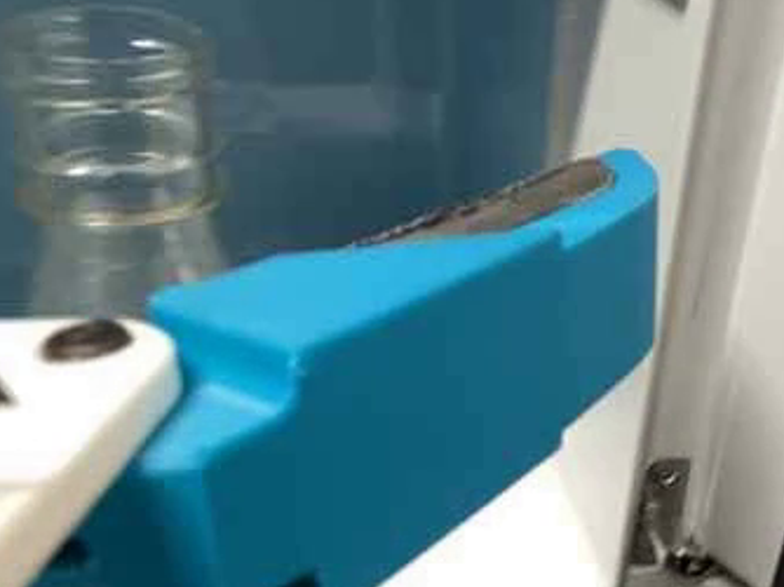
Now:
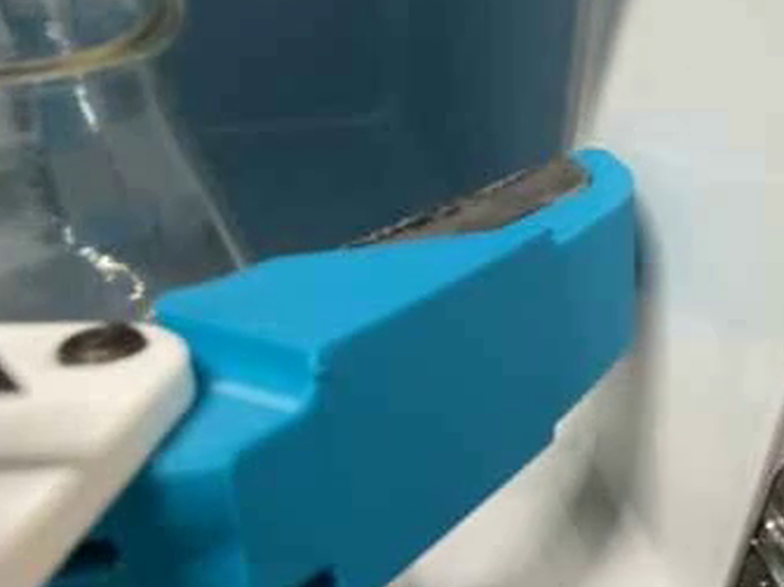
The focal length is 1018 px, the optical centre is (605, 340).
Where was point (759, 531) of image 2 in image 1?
[642, 511]
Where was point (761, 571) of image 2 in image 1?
[647, 545]
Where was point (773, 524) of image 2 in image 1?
[650, 506]
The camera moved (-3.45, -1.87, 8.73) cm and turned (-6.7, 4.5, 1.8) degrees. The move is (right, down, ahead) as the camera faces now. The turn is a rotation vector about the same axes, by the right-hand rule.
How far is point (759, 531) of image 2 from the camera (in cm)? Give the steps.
Match in image 1: (642, 511)
Lens distortion: small
Without the rotation = (642, 511) rotated by (6.7, -4.5, -1.8) degrees = (565, 390)
Disparity in x = 565 − 759 = -194 px
Pixels from centre = 565 − 605 = -40 px
Depth = (focal length × move right − pixels from centre × move ahead) / disparity = (1018 × (-3.45) − (-40) × 8.73) / (-194) = (-3512.1 − (-349.2)) / (-194) = -3162.9 / (-194) = 16.3 cm
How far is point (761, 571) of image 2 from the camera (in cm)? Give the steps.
Match in image 1: (647, 545)
Lens distortion: small
Without the rotation = (647, 545) rotated by (6.7, -4.5, -1.8) degrees = (571, 423)
Disparity in x = 571 − 761 = -190 px
Pixels from centre = 571 − 605 = -34 px
Depth = (focal length × move right − pixels from centre × move ahead) / disparity = (1018 × (-3.45) − (-34) × 8.73) / (-190) = (-3512.1 − (-296.82)) / (-190) = -3215.28 / (-190) = 16.9 cm
